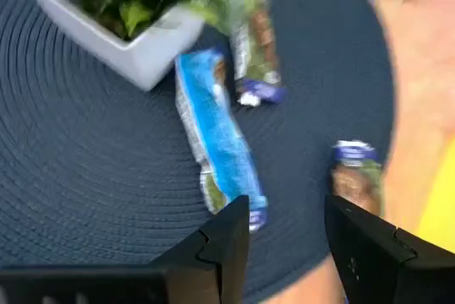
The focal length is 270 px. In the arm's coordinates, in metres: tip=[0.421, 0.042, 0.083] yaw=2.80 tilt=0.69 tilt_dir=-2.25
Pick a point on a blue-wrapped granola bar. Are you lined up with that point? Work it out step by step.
Blue-wrapped granola bar: at (215, 127)
Spot straight below the gripper: (242, 217)
Error right in the picture ≈ -0.024 m
Error up in the picture ≈ 0.056 m
Picture right, in the arm's axes = (cos(yaw), sin(yaw)) = (cos(2.80), sin(2.80)) = (-0.942, 0.335)
Picture up, in the arm's axes = (-sin(yaw), cos(yaw)) = (-0.335, -0.942)
Move = error right × picture right + error up × picture up = -0.024 × (-0.942, 0.335) + 0.056 × (-0.335, -0.942) = (0.004, -0.061) m
Goal = tip + move = (0.421, 0.042) + (0.004, -0.061) = (0.425, -0.019) m
Distance to move = √(0.004² + (-0.061)²) = 0.061 m
Lined up (within 0.02 m)? 0.061 ≥ 0.02, so no
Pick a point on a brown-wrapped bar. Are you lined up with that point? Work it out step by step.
Brown-wrapped bar: at (256, 58)
Spot straight below the gripper: (242, 217)
Error right in the picture ≈ 0.003 m
Error up in the picture ≈ 0.111 m
Picture right, in the arm's axes = (cos(yaw), sin(yaw)) = (cos(2.80), sin(2.80)) = (-0.942, 0.335)
Picture up, in the arm's axes = (-sin(yaw), cos(yaw)) = (-0.335, -0.942)
Move = error right × picture right + error up × picture up = 0.003 × (-0.942, 0.335) + 0.111 × (-0.335, -0.942) = (-0.040, -0.104) m
Goal = tip + move = (0.421, 0.042) + (-0.040, -0.104) = (0.381, -0.062) m
Distance to move = √((-0.040)² + (-0.104)²) = 0.111 m
Lined up (within 0.02 m)? 0.111 ≥ 0.02, so no
